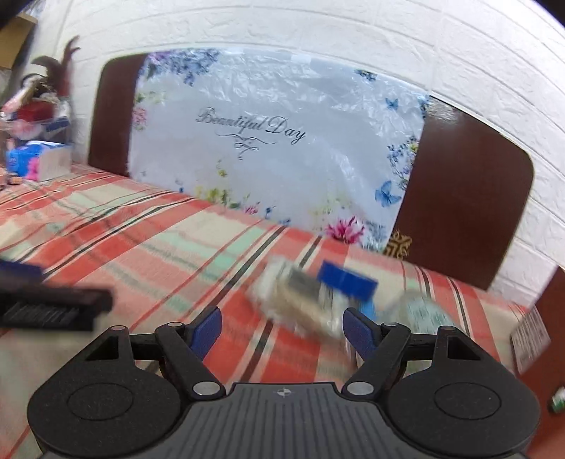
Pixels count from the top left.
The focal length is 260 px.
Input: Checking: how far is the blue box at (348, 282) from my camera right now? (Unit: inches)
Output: Approx. 8.2 in
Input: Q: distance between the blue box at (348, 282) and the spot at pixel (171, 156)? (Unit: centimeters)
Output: Approx. 33.0 cm
